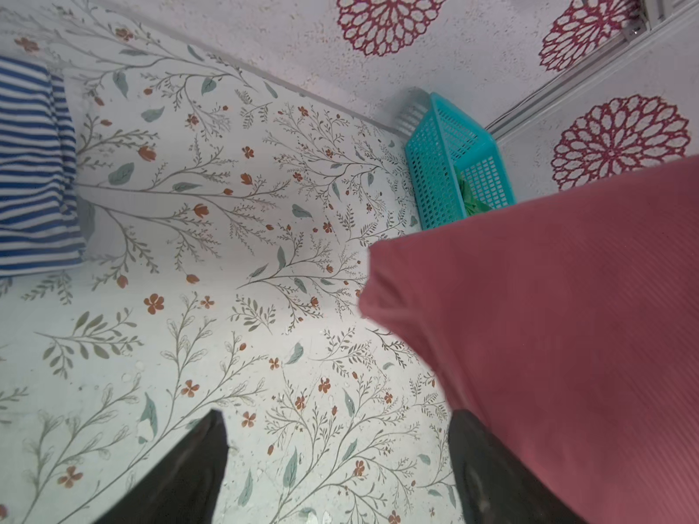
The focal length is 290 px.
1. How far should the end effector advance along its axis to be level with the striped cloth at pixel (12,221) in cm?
Around 14.6 cm
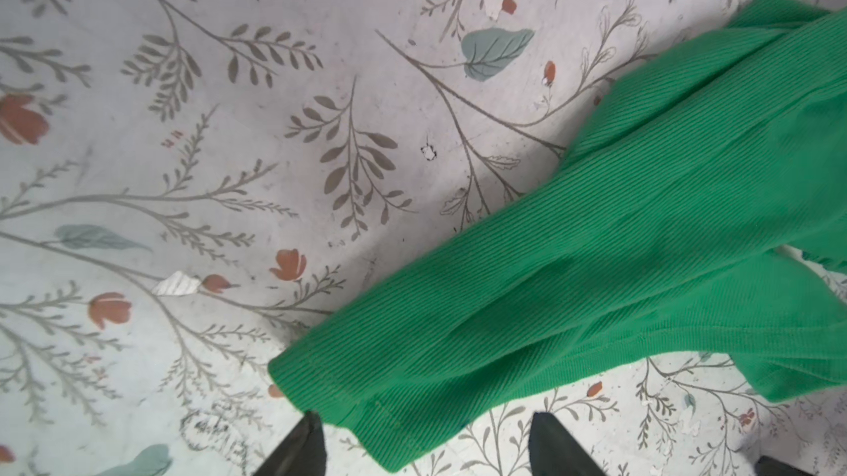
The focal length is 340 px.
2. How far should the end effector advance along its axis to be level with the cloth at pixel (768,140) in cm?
Around 9.7 cm
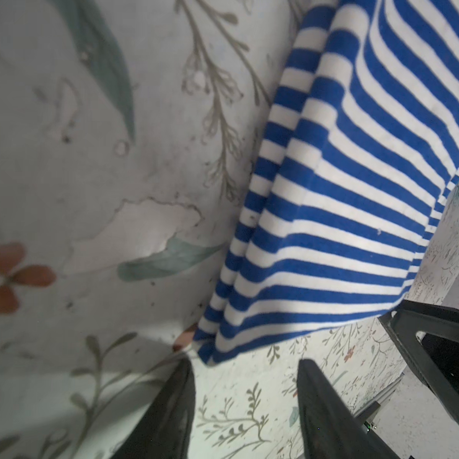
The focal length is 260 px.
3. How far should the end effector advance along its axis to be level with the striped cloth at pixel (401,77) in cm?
Around 3.1 cm
